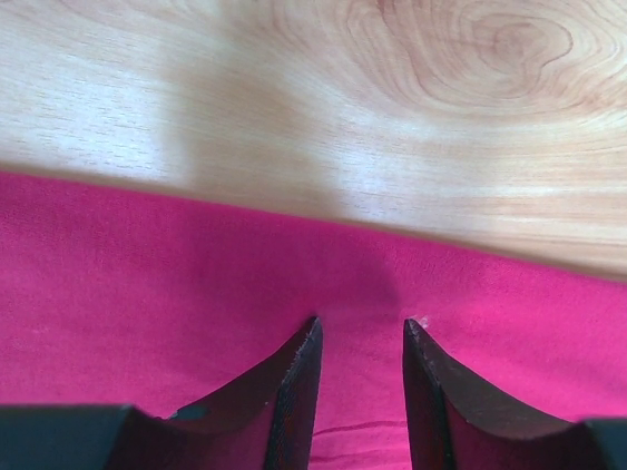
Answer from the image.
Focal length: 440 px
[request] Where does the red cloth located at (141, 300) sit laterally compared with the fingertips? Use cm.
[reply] 6.6 cm to the left, roughly.
